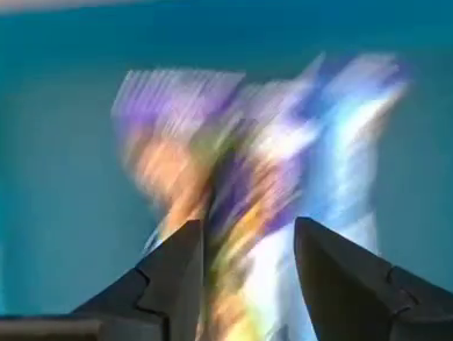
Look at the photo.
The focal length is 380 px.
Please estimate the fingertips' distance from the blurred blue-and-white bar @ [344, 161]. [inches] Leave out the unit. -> 2.5
